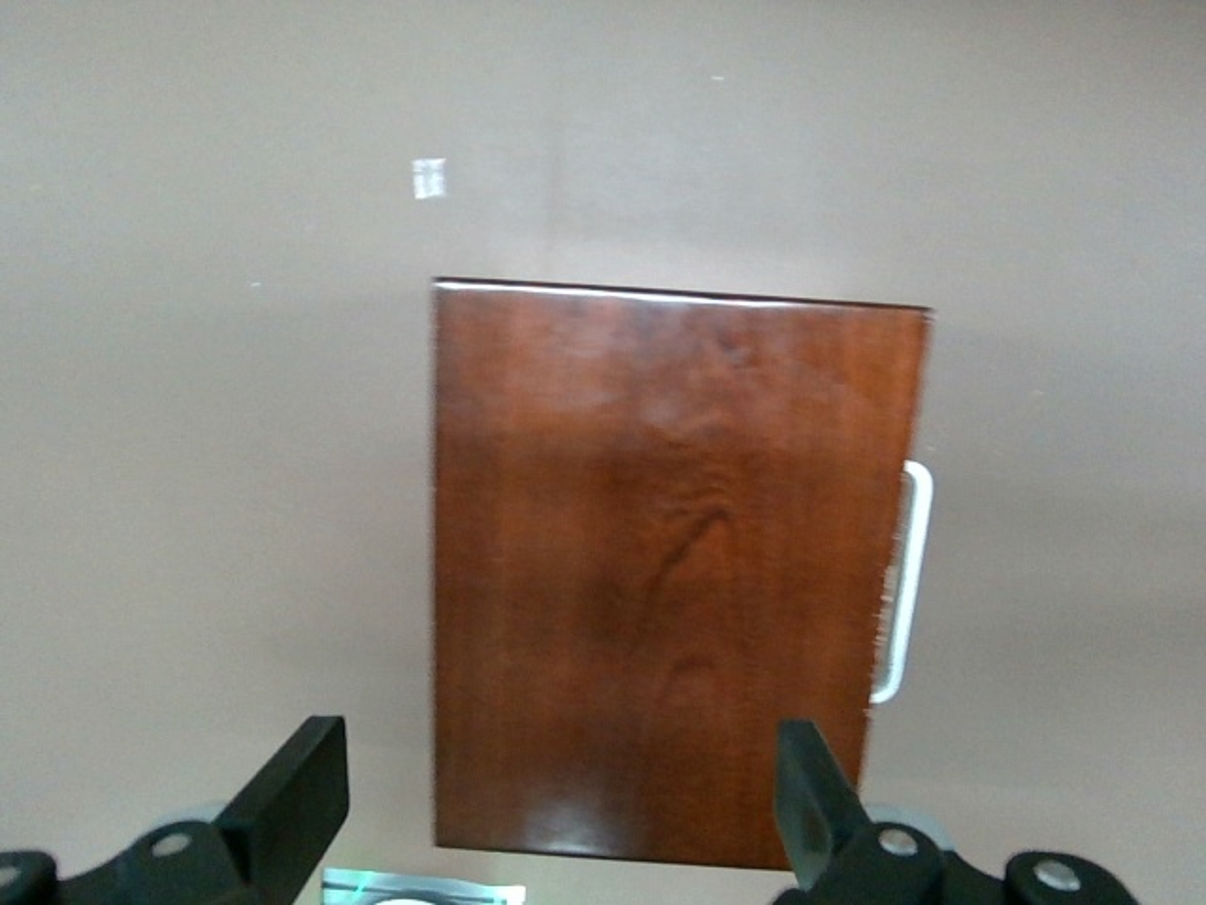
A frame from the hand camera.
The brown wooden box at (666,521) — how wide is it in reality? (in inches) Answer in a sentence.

The brown wooden box at (666,521) measures 9.8 inches across.

